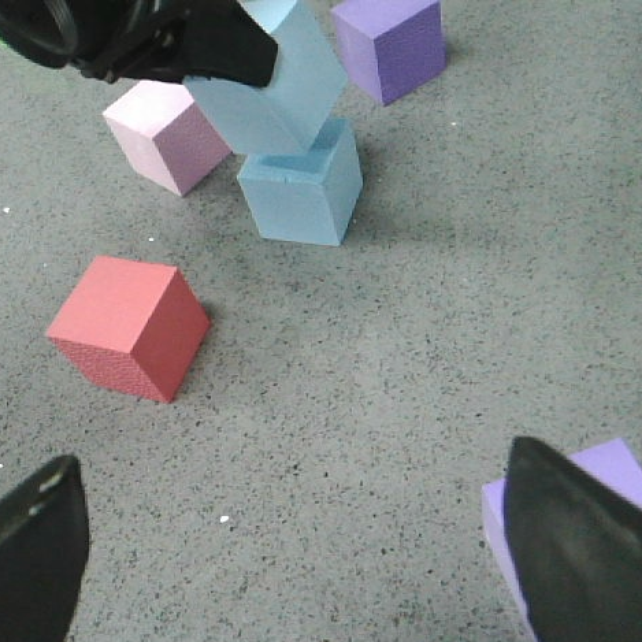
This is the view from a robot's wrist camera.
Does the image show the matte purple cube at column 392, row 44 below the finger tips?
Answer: no
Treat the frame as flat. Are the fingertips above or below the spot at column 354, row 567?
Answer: above
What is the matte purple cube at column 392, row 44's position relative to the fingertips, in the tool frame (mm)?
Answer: 69mm right, then 81mm up, then 436mm forward
